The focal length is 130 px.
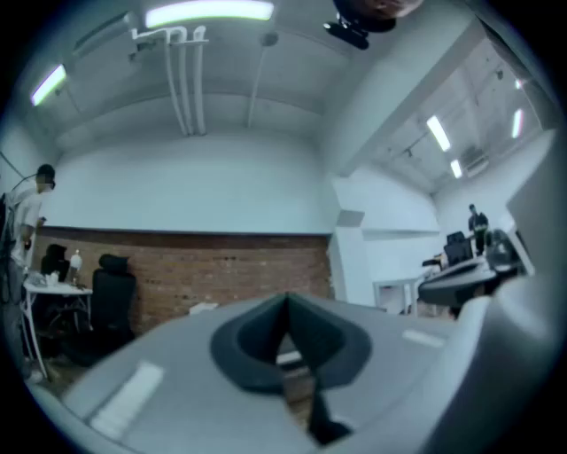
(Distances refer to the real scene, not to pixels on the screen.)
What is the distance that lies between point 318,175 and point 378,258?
1.567 metres

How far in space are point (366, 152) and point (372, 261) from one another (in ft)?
4.867

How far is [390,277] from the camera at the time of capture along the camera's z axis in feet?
5.675

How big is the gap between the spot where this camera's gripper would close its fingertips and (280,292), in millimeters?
1249

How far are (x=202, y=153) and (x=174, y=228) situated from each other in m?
0.965

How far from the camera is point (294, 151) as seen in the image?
1.829 metres

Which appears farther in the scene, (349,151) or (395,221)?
(395,221)

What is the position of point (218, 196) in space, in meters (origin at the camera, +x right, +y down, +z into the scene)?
(-0.662, -0.301, 1.229)

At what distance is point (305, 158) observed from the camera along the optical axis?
1.837 metres

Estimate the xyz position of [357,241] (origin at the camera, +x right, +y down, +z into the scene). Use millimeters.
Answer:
(866, 180, 1474)

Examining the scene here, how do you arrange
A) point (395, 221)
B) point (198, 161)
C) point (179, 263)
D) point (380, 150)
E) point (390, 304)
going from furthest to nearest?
point (380, 150)
point (395, 221)
point (390, 304)
point (198, 161)
point (179, 263)

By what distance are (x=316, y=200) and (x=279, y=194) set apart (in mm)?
472

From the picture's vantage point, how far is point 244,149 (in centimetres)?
155.7

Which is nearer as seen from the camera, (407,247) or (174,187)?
(174,187)

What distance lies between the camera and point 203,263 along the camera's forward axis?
1.092 m

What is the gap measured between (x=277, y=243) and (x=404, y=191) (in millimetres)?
3477

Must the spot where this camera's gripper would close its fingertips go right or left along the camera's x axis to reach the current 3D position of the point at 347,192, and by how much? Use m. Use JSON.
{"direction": "right", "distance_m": 0.747}

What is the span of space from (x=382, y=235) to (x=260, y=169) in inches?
86.65

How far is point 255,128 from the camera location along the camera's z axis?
1795mm

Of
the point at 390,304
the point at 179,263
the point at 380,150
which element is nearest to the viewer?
the point at 179,263

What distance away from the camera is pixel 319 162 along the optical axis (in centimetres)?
190.2

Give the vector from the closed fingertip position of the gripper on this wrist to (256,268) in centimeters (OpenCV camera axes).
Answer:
(-28.1, 34.6, 112.0)

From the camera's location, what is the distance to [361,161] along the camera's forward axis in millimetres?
1387

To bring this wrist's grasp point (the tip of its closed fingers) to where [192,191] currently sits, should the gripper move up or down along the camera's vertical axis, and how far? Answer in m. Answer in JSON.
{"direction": "up", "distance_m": 0.401}

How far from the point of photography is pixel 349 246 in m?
1.417

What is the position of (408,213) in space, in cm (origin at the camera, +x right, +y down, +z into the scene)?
(273.6, -29.6, 231.2)

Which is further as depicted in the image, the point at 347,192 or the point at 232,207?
the point at 347,192
